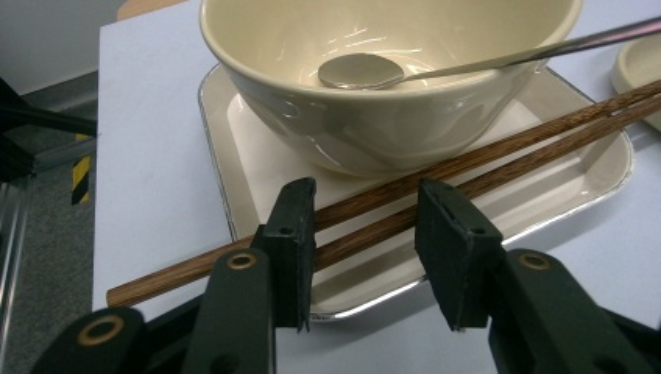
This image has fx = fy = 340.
[INFO] further back: the surface at (337, 58) or the surface at (35, 179): surface at (35, 179)
[INFO] further back: the surface at (33, 340) or the surface at (250, 303): surface at (33, 340)
[INFO] further back: the surface at (83, 83) or the surface at (321, 299): surface at (83, 83)
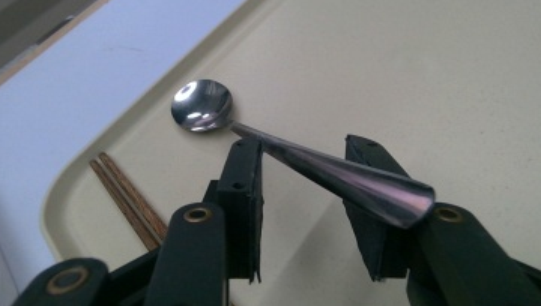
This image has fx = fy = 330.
[INFO] further back: the surface at (122, 137) or the surface at (298, 252): surface at (122, 137)
[INFO] further back: the surface at (60, 3) or the surface at (355, 71): surface at (60, 3)
[INFO] further back: the surface at (200, 2) or the surface at (397, 36): surface at (200, 2)
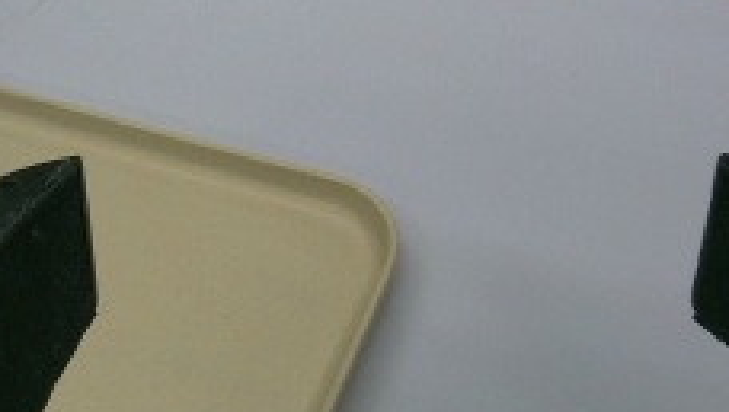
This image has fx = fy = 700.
[INFO] further back: the surface at (298, 97) or the surface at (478, 289): surface at (298, 97)
[INFO] further back: the surface at (577, 17) or the surface at (203, 394): surface at (577, 17)
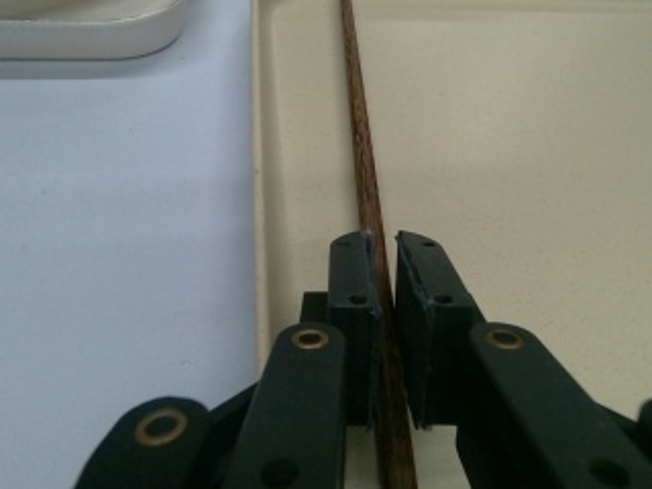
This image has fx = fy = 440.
[INFO] further back: the surface at (496, 147) or the surface at (149, 255): surface at (496, 147)
[INFO] further back: the surface at (447, 335) or the surface at (406, 206): surface at (406, 206)
